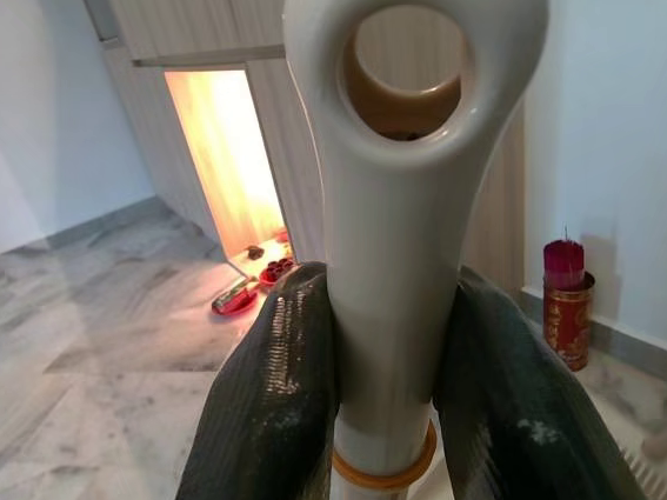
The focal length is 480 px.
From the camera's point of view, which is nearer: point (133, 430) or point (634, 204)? Point (634, 204)
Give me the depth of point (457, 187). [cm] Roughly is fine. Around 6 cm
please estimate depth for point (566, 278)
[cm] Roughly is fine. Around 93 cm
